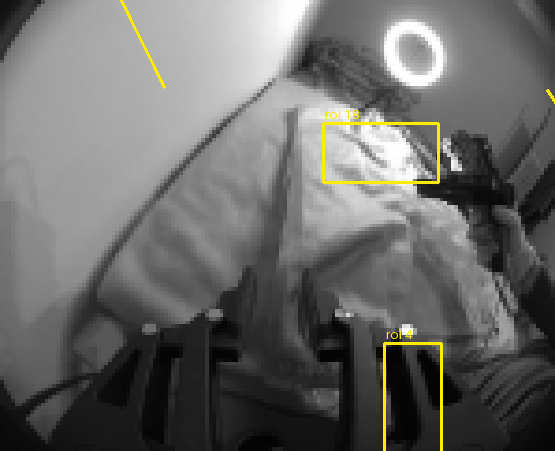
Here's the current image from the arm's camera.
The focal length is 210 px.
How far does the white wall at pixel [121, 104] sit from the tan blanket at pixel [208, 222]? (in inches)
5.2 in

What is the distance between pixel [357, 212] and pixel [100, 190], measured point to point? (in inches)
10.7 in

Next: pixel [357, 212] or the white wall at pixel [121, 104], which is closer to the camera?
The white wall at pixel [121, 104]

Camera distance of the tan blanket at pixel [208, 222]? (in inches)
7.8 in

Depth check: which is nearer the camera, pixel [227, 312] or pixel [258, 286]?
Pixel [227, 312]

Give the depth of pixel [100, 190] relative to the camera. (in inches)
4.7 in

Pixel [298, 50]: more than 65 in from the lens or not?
No

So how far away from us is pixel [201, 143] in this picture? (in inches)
11.6 in

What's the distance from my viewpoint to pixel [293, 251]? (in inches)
7.5 in

